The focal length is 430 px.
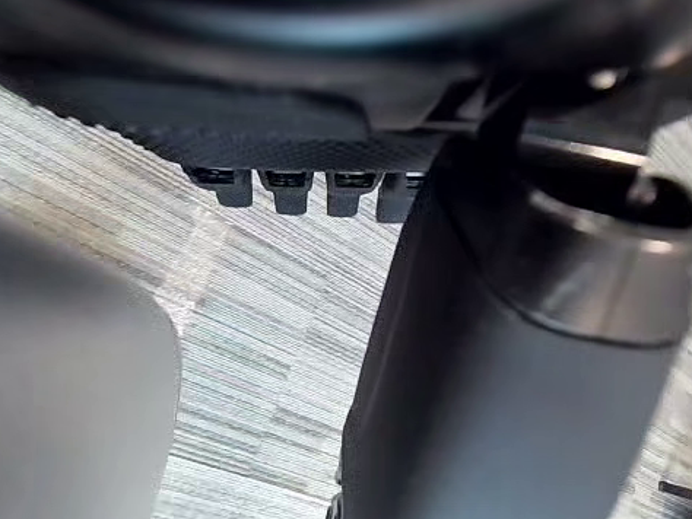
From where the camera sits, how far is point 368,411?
6.0 cm

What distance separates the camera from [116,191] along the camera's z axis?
53.6 centimetres

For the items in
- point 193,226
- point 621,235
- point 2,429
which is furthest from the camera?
point 193,226

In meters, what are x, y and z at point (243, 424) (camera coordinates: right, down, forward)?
(-0.147, 0.235, 0.608)

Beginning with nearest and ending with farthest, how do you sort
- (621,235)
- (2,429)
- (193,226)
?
(621,235)
(2,429)
(193,226)

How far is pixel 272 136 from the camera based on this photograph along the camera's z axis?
2.42 inches

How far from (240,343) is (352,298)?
194 mm

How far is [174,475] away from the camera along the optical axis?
1.840ft

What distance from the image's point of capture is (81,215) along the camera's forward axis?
0.517 m

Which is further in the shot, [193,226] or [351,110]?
[193,226]

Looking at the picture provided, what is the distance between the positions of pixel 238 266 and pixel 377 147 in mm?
576

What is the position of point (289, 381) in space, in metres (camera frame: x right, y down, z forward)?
(-0.085, 0.183, 0.646)

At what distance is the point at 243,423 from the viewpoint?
0.608 meters

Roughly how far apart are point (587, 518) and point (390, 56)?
0.058 m

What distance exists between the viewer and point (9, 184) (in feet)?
1.580

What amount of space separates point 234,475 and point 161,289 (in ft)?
0.918

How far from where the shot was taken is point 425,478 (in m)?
0.051

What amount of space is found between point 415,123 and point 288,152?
0.074 ft

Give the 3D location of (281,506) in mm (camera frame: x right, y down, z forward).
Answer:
(-96, 363, 630)

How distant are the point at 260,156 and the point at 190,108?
0.054 feet

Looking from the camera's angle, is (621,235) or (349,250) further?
(349,250)

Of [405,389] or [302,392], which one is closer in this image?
[405,389]

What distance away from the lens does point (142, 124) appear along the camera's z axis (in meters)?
0.061
